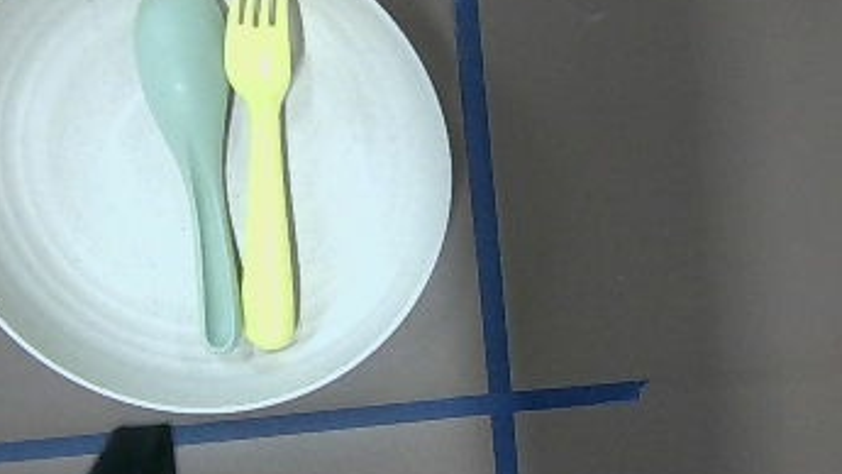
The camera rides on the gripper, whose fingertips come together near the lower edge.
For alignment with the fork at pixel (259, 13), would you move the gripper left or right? left
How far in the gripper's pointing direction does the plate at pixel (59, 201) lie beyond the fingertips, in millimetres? roughly 299 mm
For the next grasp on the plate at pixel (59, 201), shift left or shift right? left
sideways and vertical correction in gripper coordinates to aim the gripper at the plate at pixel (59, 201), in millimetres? 170 mm to the left, 35 mm down
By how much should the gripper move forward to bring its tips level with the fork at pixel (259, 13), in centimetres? roughly 28 cm
